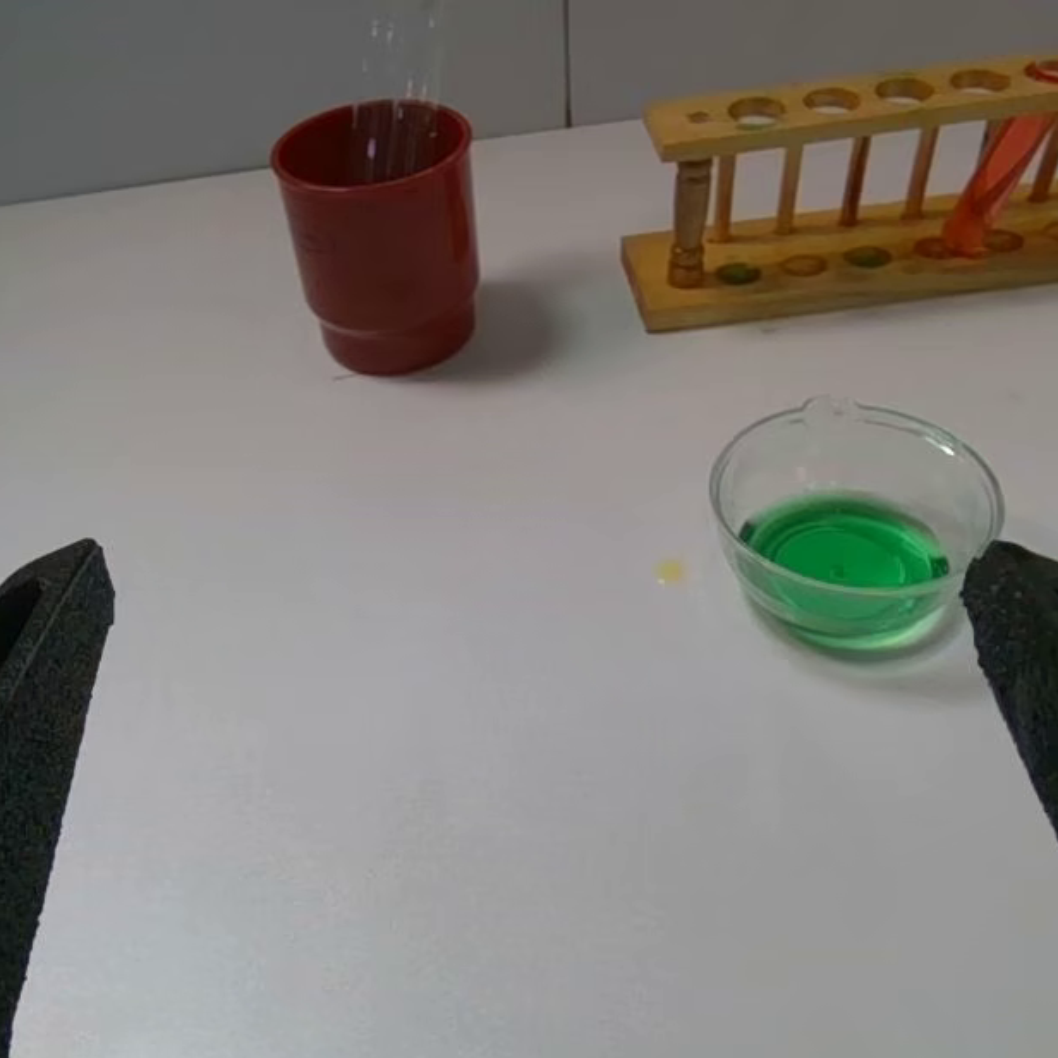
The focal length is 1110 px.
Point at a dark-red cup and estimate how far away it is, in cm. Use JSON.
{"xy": [382, 234], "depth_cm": 43.0}
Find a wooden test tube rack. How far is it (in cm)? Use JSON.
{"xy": [854, 237], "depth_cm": 49.8}
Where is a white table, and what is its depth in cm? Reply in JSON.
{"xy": [426, 825], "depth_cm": 32.7}
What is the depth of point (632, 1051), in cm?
27.7
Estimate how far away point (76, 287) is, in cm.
55.6
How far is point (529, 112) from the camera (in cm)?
63.6
